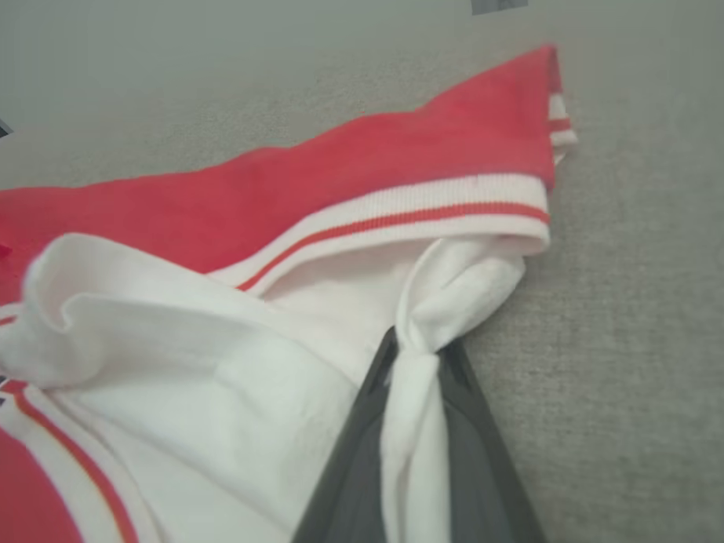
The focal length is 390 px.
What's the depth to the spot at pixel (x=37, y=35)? About 68.9 centimetres from the camera.
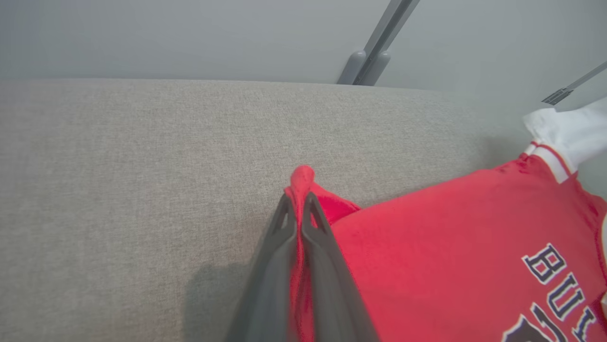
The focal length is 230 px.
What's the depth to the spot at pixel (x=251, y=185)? About 16.5 centimetres from the camera.
